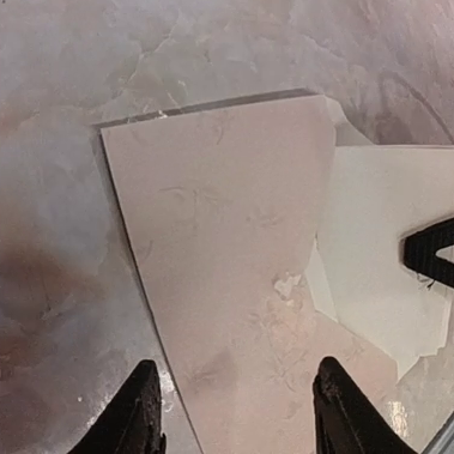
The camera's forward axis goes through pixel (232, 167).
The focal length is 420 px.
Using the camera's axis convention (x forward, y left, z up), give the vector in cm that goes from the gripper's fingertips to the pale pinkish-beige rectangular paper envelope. (7.1, 0.6, 3.2)
